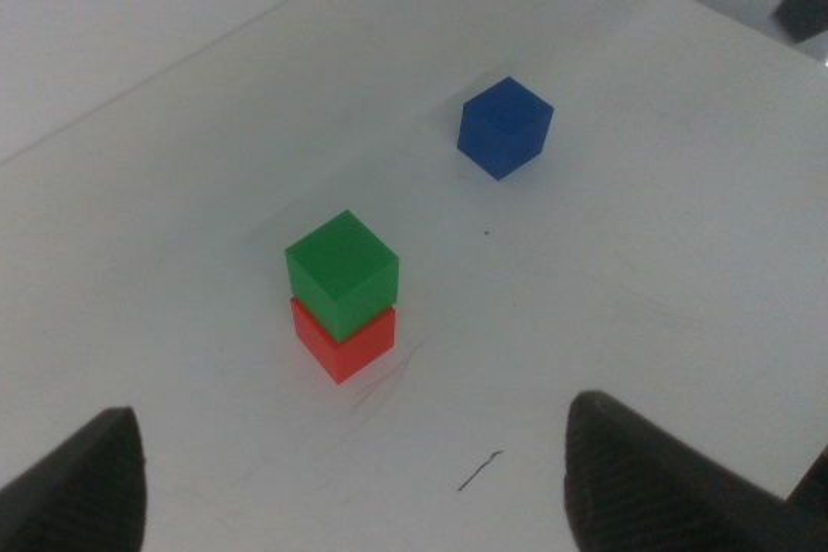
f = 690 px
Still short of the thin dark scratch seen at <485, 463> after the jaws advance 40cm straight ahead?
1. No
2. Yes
1

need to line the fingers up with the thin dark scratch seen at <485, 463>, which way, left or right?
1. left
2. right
2

